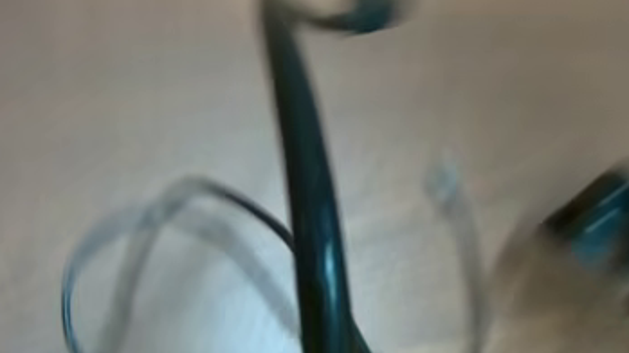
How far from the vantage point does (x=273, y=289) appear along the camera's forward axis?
1.435ft

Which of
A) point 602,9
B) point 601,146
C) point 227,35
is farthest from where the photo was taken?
point 602,9

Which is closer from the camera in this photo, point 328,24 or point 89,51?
point 89,51

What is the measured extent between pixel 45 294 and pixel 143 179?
0.106 metres

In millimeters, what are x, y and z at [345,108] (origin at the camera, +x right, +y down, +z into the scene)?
(27, -57, 507)

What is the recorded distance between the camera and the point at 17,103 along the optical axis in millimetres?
451

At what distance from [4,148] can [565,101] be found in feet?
1.589

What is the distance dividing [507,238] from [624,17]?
0.301 m

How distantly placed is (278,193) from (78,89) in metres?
0.172

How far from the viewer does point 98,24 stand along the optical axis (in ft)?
1.604

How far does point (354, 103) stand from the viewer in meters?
0.511

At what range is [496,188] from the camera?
510mm

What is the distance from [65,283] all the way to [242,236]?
127mm

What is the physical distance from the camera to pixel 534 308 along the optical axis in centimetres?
47.5

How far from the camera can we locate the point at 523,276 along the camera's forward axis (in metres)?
0.484

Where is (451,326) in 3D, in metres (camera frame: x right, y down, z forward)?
(0.109, 0.120, 0.454)

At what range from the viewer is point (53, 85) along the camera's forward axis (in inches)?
18.18

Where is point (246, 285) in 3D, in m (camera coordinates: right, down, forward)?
(-0.051, 0.082, 0.434)

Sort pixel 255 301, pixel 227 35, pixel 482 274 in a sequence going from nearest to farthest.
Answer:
pixel 255 301 < pixel 482 274 < pixel 227 35

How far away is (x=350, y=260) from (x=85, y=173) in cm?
20.9

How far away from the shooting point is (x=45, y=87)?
461 millimetres

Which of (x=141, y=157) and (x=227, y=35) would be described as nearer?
(x=141, y=157)

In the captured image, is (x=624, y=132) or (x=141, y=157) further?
(x=624, y=132)
